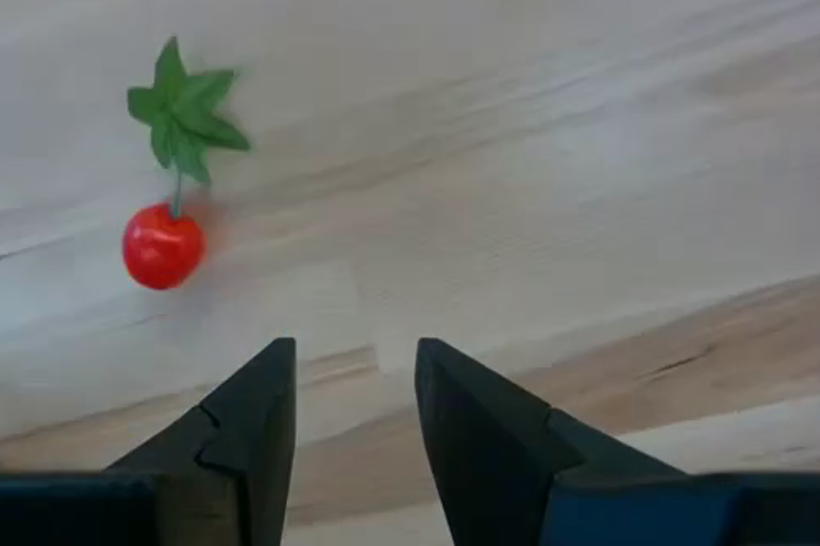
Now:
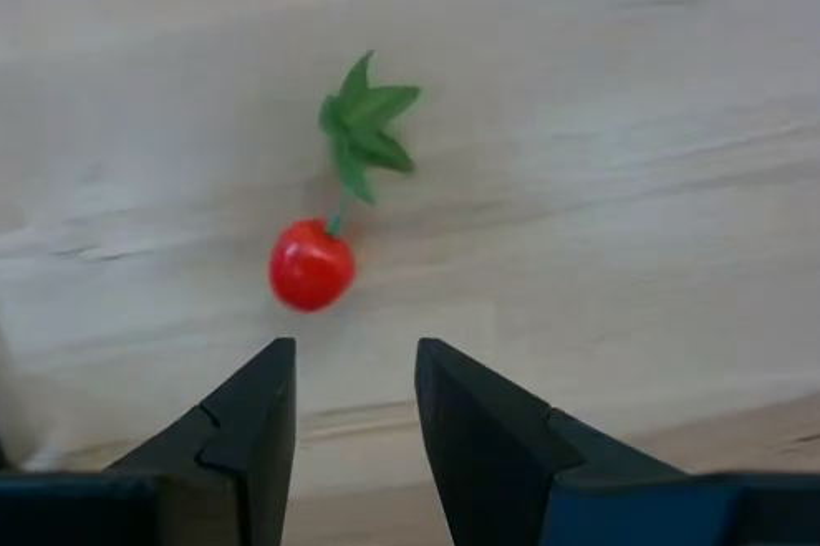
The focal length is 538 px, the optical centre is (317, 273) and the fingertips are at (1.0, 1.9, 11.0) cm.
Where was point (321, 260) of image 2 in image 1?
[167, 241]
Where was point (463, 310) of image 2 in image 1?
[319, 275]
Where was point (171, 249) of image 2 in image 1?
[43, 245]
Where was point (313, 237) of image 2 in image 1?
[158, 221]
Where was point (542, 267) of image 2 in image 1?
[391, 226]
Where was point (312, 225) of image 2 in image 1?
[156, 211]
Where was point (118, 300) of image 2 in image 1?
[7, 297]
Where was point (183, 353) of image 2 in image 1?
[72, 340]
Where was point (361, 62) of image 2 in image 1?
[168, 50]
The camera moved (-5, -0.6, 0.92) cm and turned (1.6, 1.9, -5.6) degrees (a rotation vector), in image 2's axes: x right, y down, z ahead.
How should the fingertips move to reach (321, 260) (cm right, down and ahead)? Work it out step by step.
In image 1: (167, 241)
Lens distortion: small
With the camera's turn undone = (167, 241) rotated by (-1.6, -1.9, 5.6) degrees = (151, 240)
Parallax in x = 151 - 321 = -170 px
Pixels from centre = 151 - 317 = -166 px
Depth = (focal length * move right - pixels from centre * move ahead) / parallax = (538 * (-5) - (-166) * 0.92) / (-170) = (-2690 - (-152.72)) / (-170) = -2537.28 / (-170) = 14.9 cm
Right of the camera = (x - centre x) * depth / focal length = (321 - 317) * 14.9 / 538 = 0.1 cm
Down from the camera = (y - centre y) * depth / focal length = (260 - 273) * 14.9 / 538 = -0.4 cm
Offset = (right, down, depth) - fingertips = (0.1, -0.4, 14.9) - (1.0, 1.9, 11.0) = (-0.9, -2.3, 3.9) cm
Between the fingers? no
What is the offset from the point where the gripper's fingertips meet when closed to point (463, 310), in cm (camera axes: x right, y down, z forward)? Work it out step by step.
In image 1: (319, 275)
Lens distortion: small
With the camera's turn undone = (319, 275) rotated by (-1.6, -1.9, 5.6) degrees = (300, 289)
Parallax in x = 300 - 463 = -163 px
Pixels from centre = 300 - 317 = -17 px
Depth = (focal length * move right - pixels from centre * move ahead) / parallax = (538 * (-5) - (-17) * 0.92) / (-163) = (-2690 - (-15.64)) / (-163) = -2674.36 / (-163) = 16.4 cm
Right of the camera = (x - centre x) * depth / focal length = (463 - 317) * 16.4 / 538 = 4.5 cm
Down from the camera = (y - centre y) * depth / focal length = (310 - 273) * 16.4 / 538 = 1.1 cm
Offset = (right, down, depth) - fingertips = (4.5, 1.1, 16.4) - (1.0, 1.9, 11.0) = (3.5, -0.8, 5.4) cm
Between the fingers? no
